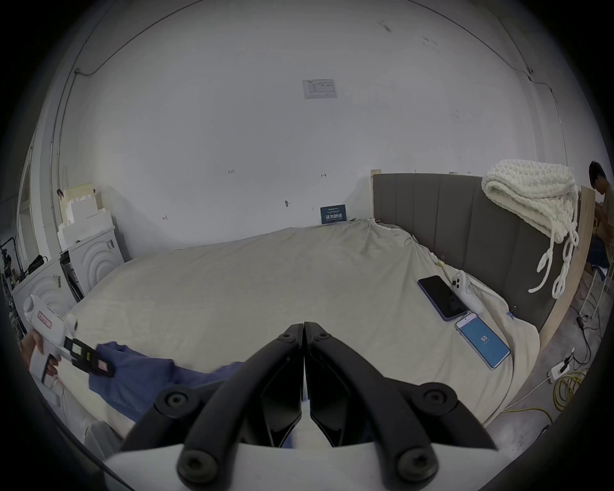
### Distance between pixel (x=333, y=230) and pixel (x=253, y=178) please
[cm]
Approx. 62.4cm.

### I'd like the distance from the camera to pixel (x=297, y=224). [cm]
Approx. 125.2cm.

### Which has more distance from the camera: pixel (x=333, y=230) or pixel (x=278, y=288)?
Pixel (x=333, y=230).

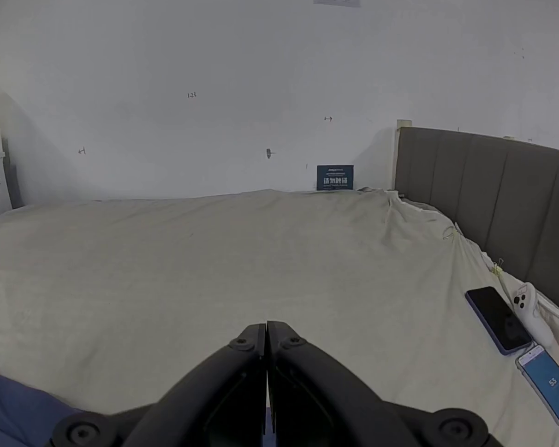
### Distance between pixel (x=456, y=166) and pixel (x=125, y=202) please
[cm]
Approx. 129.1cm.

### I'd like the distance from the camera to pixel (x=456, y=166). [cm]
Approx. 65.8cm.

